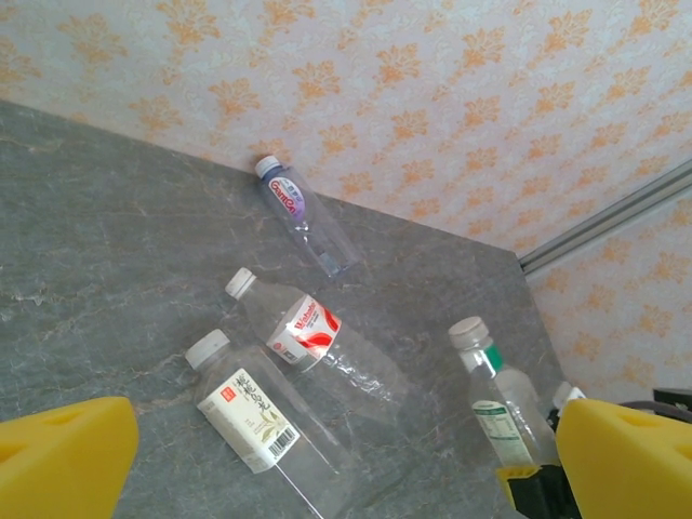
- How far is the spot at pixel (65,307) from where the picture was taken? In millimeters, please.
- Roughly 369 millimeters from the viewpoint.
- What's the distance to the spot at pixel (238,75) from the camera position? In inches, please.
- About 18.1 inches from the camera.
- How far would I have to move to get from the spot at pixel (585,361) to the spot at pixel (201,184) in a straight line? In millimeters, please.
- Straight line: 750 millimeters.
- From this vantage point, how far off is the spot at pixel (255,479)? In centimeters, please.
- The spot at pixel (255,479) sits about 38.7 centimeters away.
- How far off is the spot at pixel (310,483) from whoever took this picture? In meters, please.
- About 0.414 meters from the camera.
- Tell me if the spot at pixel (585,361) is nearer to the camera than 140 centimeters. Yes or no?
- Yes
